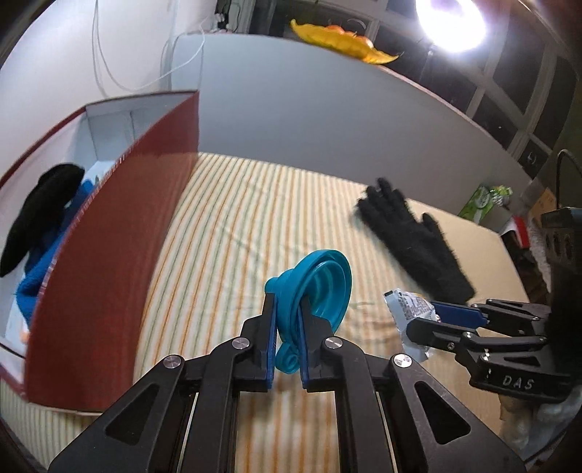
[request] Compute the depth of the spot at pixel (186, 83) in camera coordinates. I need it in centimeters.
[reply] 44.4 centimeters
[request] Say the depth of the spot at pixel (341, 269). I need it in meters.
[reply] 0.131 meters
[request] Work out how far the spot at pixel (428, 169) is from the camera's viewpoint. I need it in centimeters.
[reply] 61.9 centimeters
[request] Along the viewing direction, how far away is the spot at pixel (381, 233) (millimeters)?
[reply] 248 millimeters
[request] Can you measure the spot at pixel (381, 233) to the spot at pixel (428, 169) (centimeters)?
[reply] 57.2 centimeters
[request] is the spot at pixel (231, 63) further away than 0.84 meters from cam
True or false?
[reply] false
